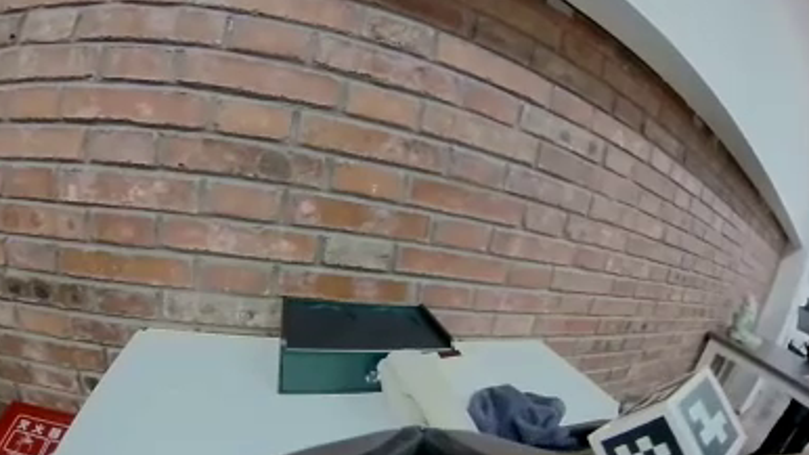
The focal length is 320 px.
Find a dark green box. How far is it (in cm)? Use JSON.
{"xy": [334, 344], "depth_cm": 40.1}
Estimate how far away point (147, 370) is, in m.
0.341
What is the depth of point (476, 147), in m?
0.519
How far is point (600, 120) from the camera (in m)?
0.590
